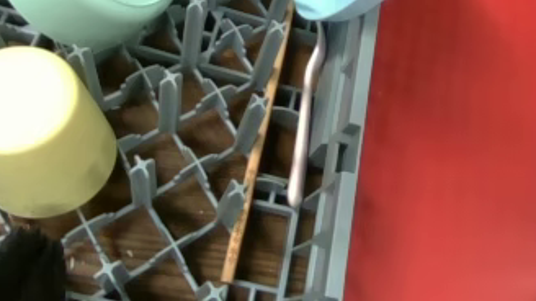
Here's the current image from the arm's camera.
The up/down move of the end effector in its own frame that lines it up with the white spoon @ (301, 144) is 13.4 cm down.
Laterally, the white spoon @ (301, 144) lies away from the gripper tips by 1.5 cm to the left.
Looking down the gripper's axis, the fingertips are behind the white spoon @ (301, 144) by 23.8 cm.
